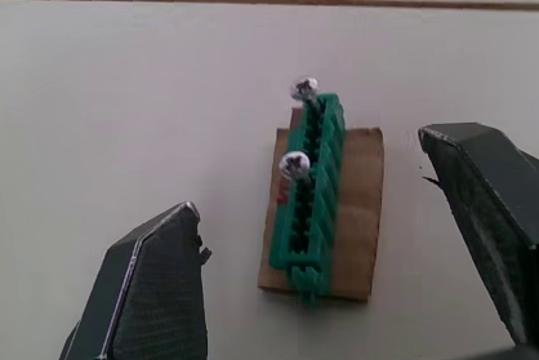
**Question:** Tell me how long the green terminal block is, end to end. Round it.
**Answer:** 2 inches.

